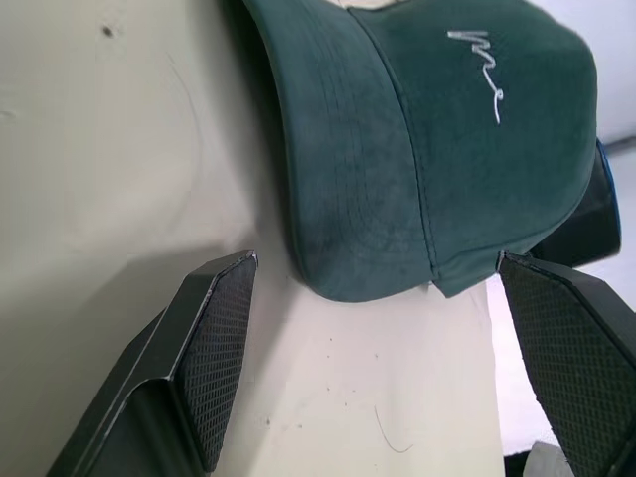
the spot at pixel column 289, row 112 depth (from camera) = 12 centimetres
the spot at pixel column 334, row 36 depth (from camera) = 16 centimetres
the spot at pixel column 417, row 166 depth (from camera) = 17 centimetres
